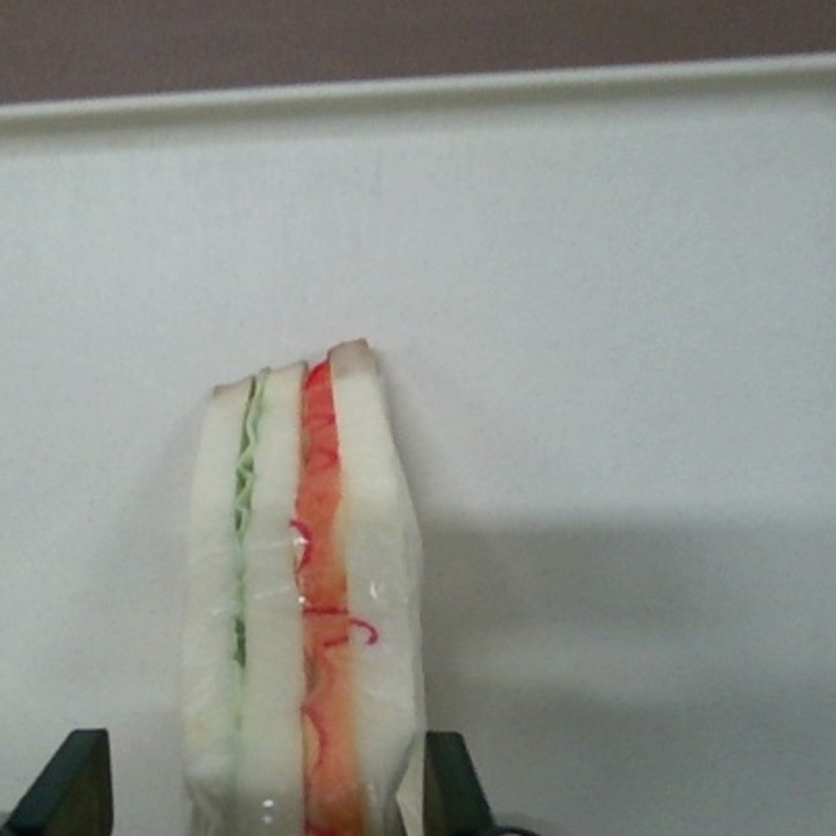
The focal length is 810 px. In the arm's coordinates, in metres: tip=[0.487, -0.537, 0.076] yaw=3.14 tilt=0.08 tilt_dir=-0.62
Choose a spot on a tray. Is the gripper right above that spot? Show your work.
Tray: at (659, 296)
Going straight down, the gripper lands at: (271, 762)
Gap right in the image ≈ 0.096 m
Gap up in the image ≈ 0.100 m
Image right, in the arm's axes = (cos(yaw), sin(yaw)) = (cos(3.14), sin(3.14)) = (-1.000, 0.002)
Image up, in the arm's axes = (-sin(yaw), cos(yaw)) = (-0.002, -1.000)
Move = gap right × image right + gap up × image up = 0.096 × (-1.000, 0.002) + 0.100 × (-0.002, -1.000) = (-0.096, -0.100) m
Target = tip + move = (0.487, -0.537) + (-0.096, -0.100) = (0.391, -0.637) m
Distance to move = √((-0.096)² + (-0.100)²) = 0.139 m
Lined up (within 0.02 m)? 0.139 ≥ 0.02, so no
